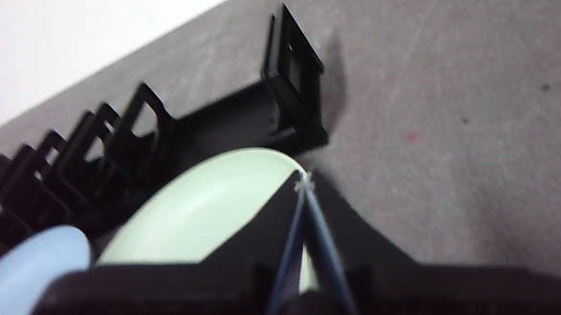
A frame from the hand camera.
How far should the end effector advance along its axis to be level with the green plate located at column 198, row 214 in metres?
About 0.164 m
how do i move the hand so it points straight at the green plate located at column 198, row 214, left/right and up/down
[metres]
Left: 0.083 m; down: 0.134 m
